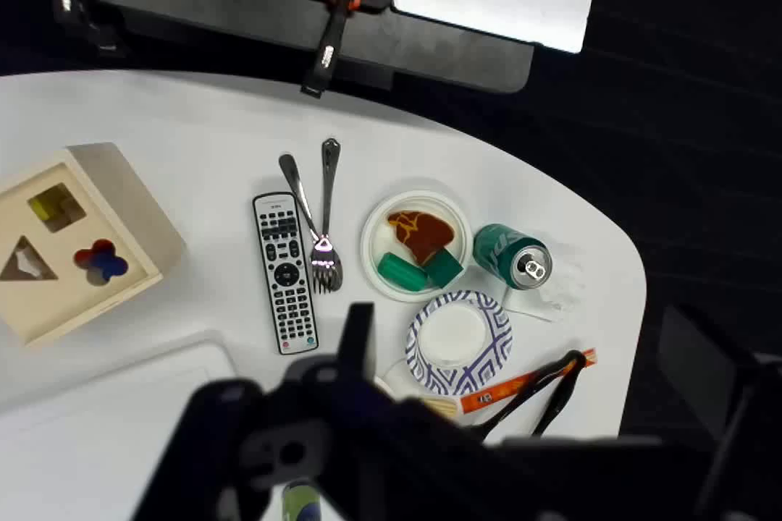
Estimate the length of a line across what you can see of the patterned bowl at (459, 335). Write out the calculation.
Real size ≈ 15.1 cm
Edges: (419, 381), (498, 302)
Size in pixels = √((498 - 419)² + (381 - 302)²) = 112 px
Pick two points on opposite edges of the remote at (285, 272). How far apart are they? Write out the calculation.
Real size ≈ 4.9 cm
Edges: (265, 276), (306, 269)
Size in pixels = √((306 - 265)² + (276 - 269)²) = 42 px
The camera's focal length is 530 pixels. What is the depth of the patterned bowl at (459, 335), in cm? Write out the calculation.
Depth = focal length × real size / size in pixels = 530 × 15.1 / 112 = 71.5 cm
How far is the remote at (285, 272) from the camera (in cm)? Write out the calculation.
Depth = focal length × real size / size in pixels = 530 × 4.9 / 42 = 61.8 cm
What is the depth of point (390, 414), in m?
0.09
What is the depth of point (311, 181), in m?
0.65
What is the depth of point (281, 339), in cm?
66.5
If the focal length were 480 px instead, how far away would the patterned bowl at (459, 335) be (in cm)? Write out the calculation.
Depth = focal length × real size / size in pixels = 480 × 15.1 / 112 = 64.7 cm
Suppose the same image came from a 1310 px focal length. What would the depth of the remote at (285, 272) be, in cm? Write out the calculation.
Depth = focal length × real size / size in pixels = 1310 × 4.9 / 42 = 152.8 cm
